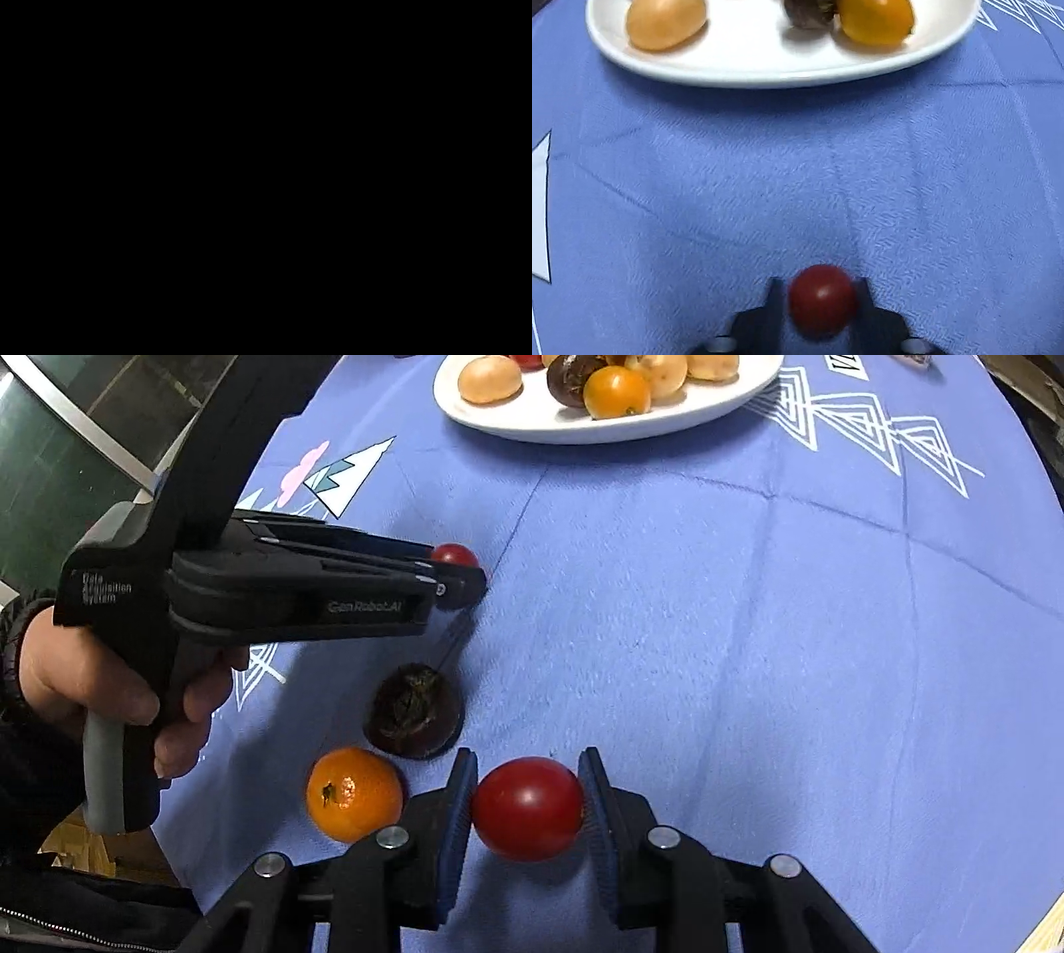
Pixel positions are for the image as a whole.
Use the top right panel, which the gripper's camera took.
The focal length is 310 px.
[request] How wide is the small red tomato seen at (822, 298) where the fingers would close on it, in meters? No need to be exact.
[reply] 0.03m
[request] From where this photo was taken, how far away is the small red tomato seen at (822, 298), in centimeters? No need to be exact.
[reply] 11cm
